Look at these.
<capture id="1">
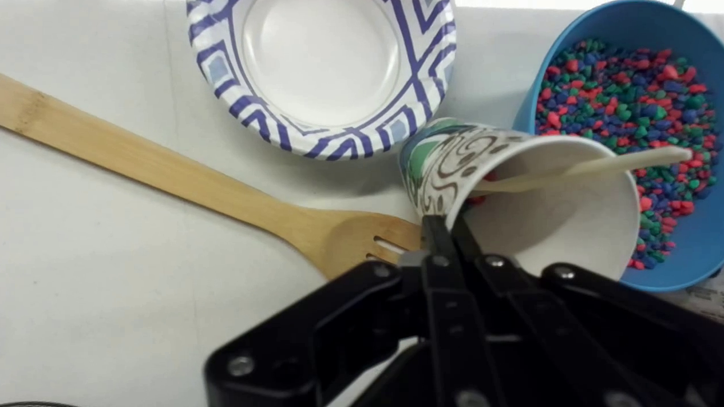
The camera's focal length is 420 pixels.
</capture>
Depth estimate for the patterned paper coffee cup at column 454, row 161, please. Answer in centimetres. ~17.9 centimeters.
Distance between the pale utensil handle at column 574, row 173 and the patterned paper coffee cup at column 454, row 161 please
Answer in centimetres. ~4.9 centimeters.
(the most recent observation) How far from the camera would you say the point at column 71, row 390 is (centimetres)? ~22.1 centimeters.
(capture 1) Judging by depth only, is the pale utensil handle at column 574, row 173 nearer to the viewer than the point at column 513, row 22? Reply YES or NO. YES.
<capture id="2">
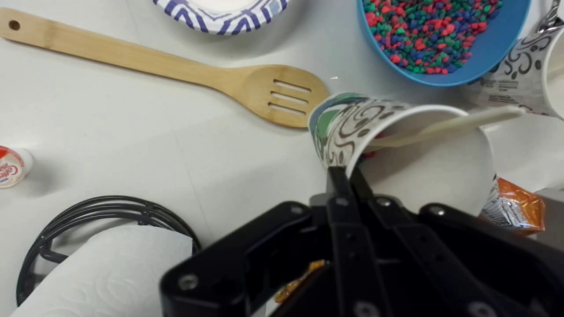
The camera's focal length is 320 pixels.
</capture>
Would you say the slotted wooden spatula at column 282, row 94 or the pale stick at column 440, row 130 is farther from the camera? The slotted wooden spatula.
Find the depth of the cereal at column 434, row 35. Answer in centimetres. ~31.8 centimeters.
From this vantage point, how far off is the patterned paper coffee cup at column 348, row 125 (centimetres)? ~18.2 centimeters.
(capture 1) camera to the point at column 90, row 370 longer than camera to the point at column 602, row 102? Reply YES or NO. NO.
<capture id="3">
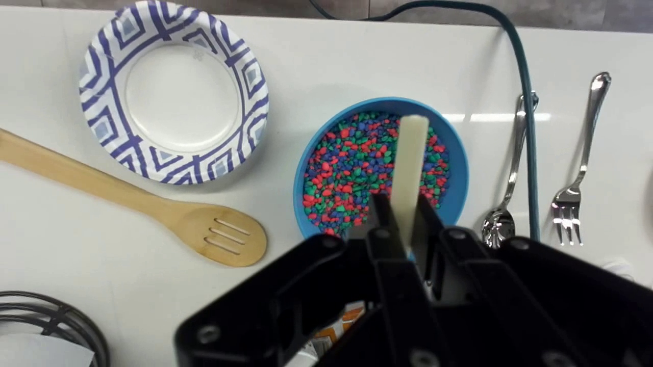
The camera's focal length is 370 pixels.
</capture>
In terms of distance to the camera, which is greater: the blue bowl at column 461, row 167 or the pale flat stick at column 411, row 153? The blue bowl.
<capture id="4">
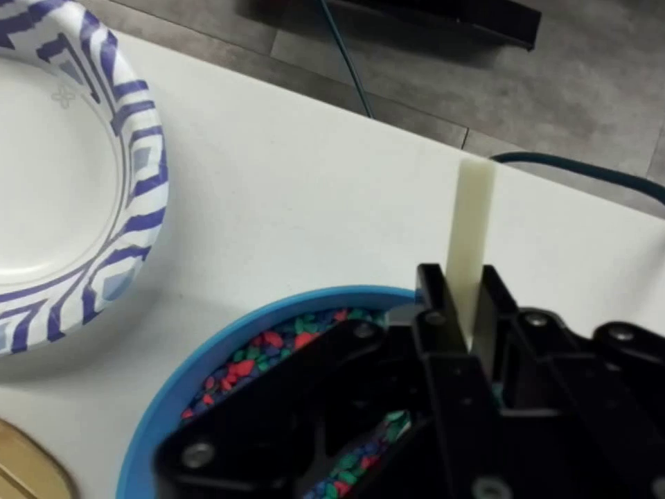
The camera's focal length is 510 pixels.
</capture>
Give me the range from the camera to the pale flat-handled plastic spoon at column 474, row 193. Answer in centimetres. ~13.8 centimeters.
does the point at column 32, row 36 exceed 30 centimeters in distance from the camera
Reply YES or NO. NO.
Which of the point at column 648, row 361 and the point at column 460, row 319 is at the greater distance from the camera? The point at column 460, row 319.
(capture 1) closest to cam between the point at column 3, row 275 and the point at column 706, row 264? The point at column 3, row 275.
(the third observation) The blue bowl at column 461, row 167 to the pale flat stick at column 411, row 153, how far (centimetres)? ~25.0 centimeters.
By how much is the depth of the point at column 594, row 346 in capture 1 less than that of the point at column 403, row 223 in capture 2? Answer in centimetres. 2.3 centimeters.
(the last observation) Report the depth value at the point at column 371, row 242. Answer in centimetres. ~25.3 centimeters.
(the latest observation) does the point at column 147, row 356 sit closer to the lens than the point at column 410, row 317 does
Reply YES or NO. NO.
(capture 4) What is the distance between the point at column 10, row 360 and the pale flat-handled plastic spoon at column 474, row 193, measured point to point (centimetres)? ~22.0 centimeters.
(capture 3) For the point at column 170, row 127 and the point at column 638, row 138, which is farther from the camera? The point at column 638, row 138.
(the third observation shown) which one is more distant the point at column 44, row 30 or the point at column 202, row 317 The point at column 44, row 30.
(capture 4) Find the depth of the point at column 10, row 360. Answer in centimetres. ~23.9 centimeters.
